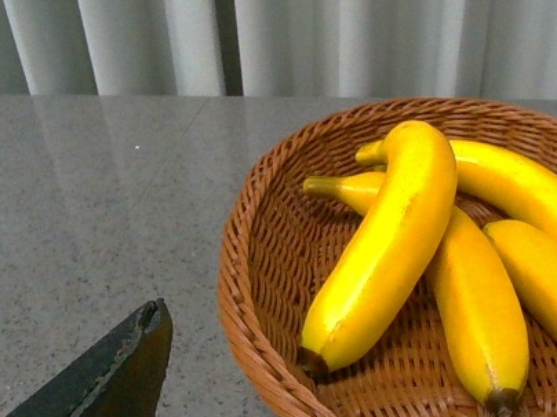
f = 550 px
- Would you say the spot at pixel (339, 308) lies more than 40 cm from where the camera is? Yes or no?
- no
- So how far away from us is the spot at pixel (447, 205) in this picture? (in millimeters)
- about 295 mm
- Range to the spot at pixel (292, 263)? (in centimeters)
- about 33.0 cm
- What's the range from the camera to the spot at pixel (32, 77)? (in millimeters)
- about 674 mm
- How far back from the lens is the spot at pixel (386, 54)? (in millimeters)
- about 638 mm
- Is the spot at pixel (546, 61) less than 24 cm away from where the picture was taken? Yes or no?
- no
